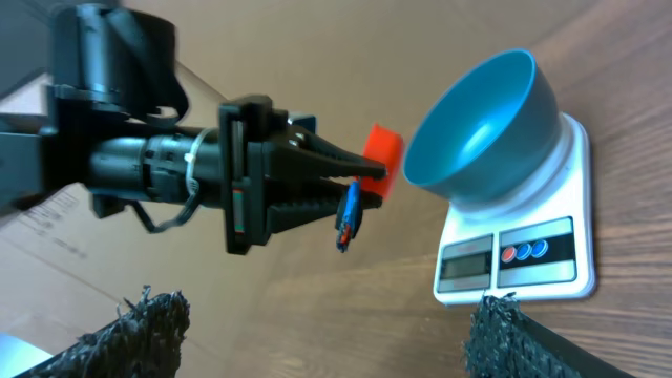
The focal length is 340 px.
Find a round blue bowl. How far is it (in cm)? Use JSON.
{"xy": [488, 120], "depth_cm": 40.6}
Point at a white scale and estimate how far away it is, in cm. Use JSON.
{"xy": [517, 239], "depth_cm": 30.3}
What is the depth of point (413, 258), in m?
0.458
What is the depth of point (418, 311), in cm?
38.7
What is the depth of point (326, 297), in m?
0.610
